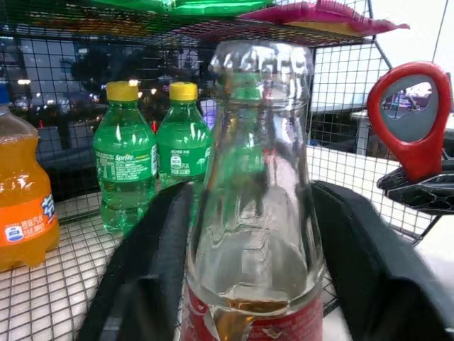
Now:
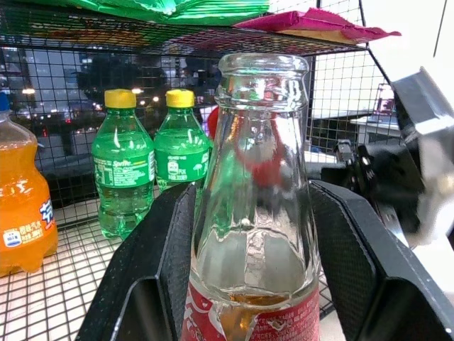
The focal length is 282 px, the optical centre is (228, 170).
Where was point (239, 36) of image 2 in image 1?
[244, 27]
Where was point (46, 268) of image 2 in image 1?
[48, 262]
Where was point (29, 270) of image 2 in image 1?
[31, 264]
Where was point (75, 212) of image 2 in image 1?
[76, 205]
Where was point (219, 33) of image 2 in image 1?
[224, 24]
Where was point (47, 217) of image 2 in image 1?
[48, 211]
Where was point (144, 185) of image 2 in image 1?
[146, 179]
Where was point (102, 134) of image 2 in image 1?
[104, 127]
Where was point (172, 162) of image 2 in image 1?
[175, 156]
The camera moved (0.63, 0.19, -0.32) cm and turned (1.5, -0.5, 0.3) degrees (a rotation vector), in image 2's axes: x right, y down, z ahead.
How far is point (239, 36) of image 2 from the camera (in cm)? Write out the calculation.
Match in image 1: (244, 27)
Lens distortion: small
With the camera's turn undone = (244, 27) rotated by (-1.5, 0.5, -0.3) degrees = (246, 36)
Disparity in x = 246 - 239 = 7 px, too small to triangulate
Estimated depth ≈ 23.2 cm
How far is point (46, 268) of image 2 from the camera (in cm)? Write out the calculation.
Match in image 1: (48, 262)
Lens distortion: small
With the camera's turn undone = (48, 262) rotated by (-1.5, 0.5, -0.3) degrees = (50, 271)
Disparity in x = 50 - 46 = 4 px, too small to triangulate
Estimated depth ≈ 27.1 cm
